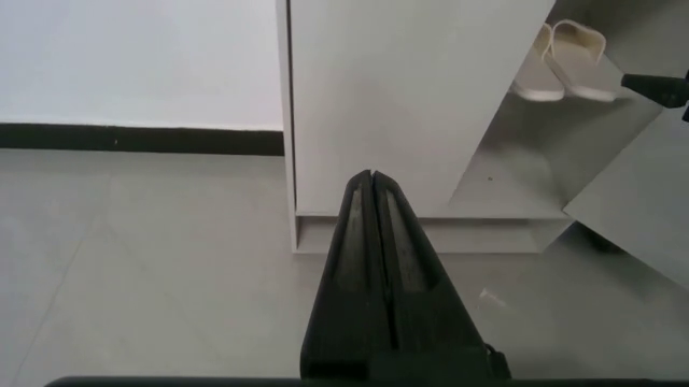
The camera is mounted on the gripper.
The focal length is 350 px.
1. Can you tell how far the spot at (167, 86) is from the camera?
About 642 millimeters
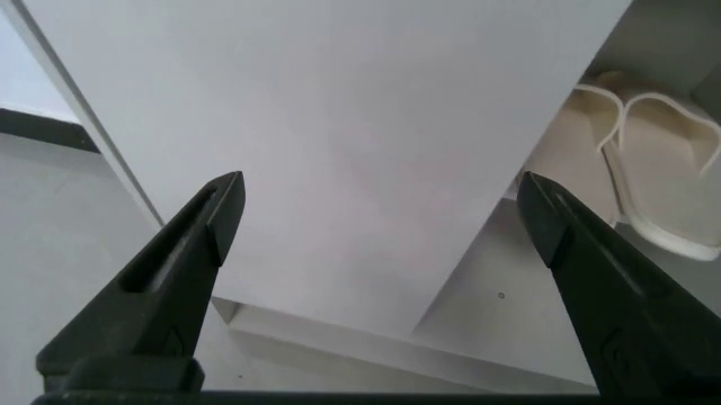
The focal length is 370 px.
2. Can you tell how far the spot at (516, 379) is from the camera?
About 425 millimeters
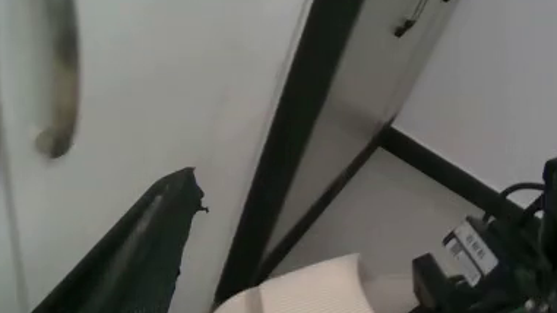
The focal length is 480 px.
3. Can you tell how far the handles at (66, 68) is from the camera?
About 203 millimeters
